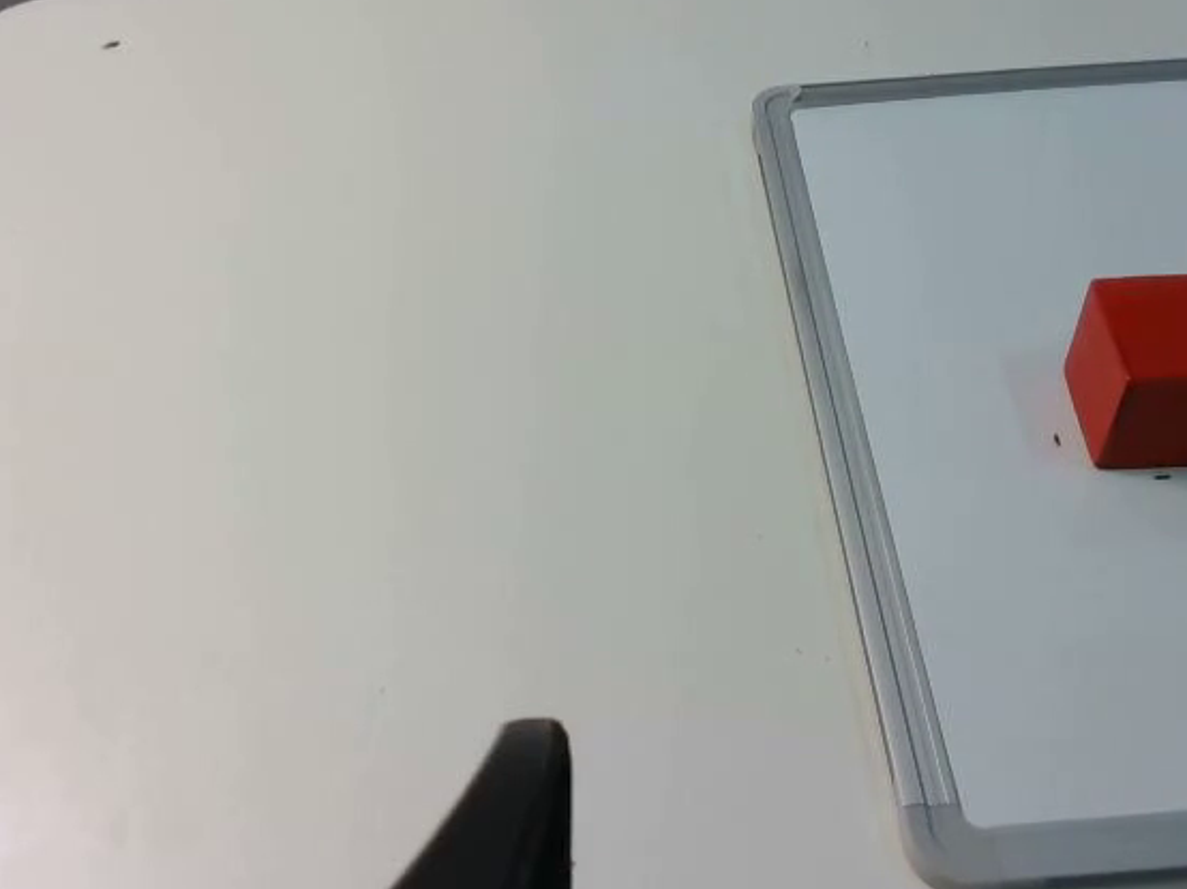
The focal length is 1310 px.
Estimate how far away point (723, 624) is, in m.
0.448
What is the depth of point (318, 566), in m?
0.467
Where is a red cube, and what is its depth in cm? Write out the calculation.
Pixel: (1168, 367)
Edges: (1169, 275), (1169, 468)
Size in the image = 468 − 275 = 193 px
Actual size ≈ 6.8 cm
Depth = focal length × actual size ÷ size in the image = 1310 × 6.8 ÷ 193 = 46.2 cm
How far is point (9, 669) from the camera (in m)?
0.442
